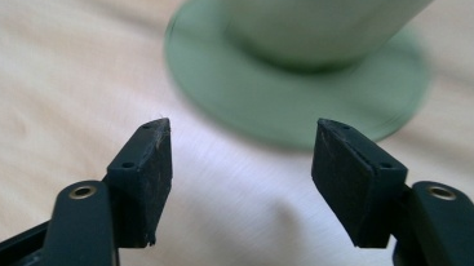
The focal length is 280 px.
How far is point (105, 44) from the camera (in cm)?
17.8
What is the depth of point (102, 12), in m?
0.196
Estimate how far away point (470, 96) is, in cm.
15.8
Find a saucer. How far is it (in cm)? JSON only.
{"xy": [267, 101], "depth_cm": 14.8}
